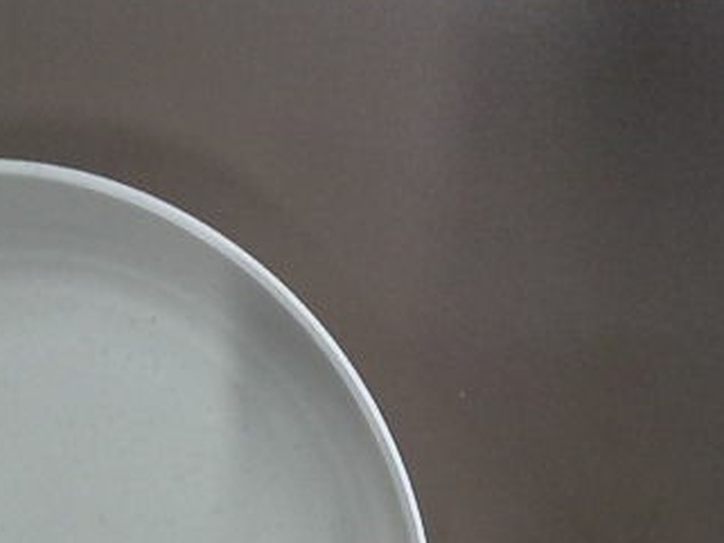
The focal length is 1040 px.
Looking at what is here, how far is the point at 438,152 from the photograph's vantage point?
24.4 cm

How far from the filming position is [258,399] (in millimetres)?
244

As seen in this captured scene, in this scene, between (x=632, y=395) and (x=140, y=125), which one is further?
(x=140, y=125)

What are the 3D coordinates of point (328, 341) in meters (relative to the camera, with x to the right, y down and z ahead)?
(-0.007, 0.015, 0.230)

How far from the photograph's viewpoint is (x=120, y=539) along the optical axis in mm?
253

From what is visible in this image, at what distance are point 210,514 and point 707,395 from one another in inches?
4.69

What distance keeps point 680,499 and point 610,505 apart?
16 mm

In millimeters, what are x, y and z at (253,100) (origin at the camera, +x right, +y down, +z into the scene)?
(-25, -40, 255)

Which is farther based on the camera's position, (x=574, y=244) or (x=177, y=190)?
(x=177, y=190)

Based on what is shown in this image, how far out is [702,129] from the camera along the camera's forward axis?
0.759ft

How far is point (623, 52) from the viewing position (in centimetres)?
23.6

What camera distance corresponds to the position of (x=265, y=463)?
0.801 ft

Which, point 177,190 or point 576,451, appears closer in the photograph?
point 576,451

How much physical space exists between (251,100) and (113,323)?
6.2cm

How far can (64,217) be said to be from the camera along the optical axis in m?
0.249

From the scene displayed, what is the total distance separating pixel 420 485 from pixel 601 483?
4.2 centimetres

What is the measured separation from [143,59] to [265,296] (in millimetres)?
67

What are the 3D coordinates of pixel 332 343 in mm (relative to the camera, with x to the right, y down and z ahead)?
(-6, 16, 231)

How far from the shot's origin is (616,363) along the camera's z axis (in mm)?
233

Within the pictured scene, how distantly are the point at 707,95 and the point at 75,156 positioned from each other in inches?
5.93

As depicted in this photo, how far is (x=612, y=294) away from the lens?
23.4 centimetres
